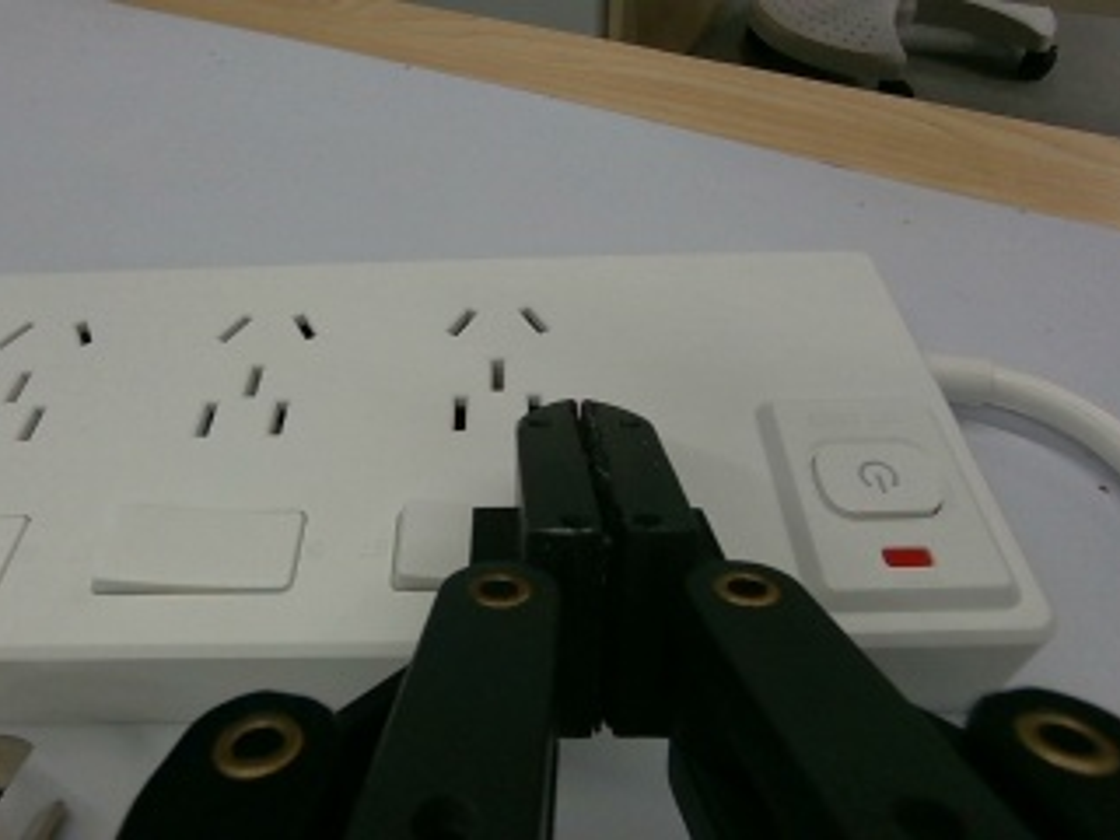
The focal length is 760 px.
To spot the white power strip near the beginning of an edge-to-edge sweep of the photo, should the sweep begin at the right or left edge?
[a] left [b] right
[a] left
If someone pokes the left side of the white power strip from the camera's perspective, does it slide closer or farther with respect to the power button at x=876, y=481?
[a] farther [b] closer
[b] closer
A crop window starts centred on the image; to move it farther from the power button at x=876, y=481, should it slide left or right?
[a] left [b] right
[a] left
